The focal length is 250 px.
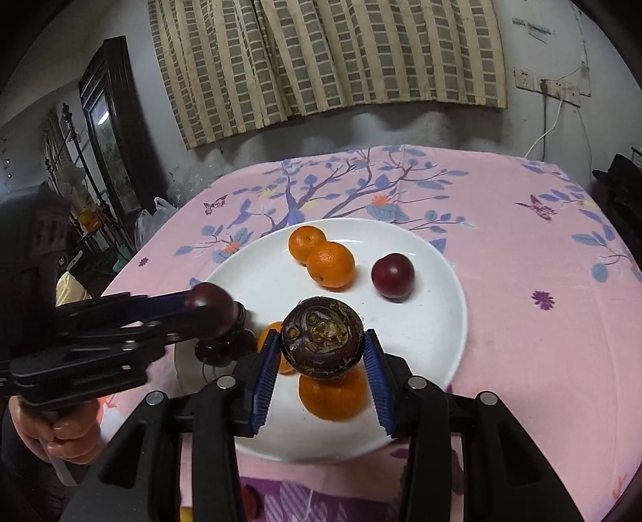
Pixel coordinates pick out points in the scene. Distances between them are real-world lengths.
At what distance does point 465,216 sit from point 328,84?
2.267 ft

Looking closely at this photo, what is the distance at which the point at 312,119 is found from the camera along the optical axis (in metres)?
0.867

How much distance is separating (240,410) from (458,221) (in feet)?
1.029

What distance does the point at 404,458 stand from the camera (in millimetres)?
121

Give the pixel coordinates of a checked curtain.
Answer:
[321, 60]

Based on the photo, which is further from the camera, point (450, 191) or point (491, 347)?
point (450, 191)

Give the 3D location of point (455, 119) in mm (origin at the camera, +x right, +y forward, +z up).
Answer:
(494, 688, 575)

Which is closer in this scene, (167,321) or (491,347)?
(167,321)

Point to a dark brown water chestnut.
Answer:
(323, 337)

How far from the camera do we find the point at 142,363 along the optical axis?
3.45 inches

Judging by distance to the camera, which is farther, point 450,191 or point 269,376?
point 450,191

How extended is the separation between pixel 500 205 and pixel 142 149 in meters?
1.684

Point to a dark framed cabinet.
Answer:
(112, 121)

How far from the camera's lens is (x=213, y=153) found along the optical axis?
43.65 inches

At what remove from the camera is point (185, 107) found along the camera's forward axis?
0.876 meters

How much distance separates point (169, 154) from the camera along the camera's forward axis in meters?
1.180

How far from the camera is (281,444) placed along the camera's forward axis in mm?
131

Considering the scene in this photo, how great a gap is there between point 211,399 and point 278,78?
0.936 m

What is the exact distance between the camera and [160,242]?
428 mm

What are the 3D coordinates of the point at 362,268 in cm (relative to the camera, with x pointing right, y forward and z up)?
(4.1, 25.3, 0.5)
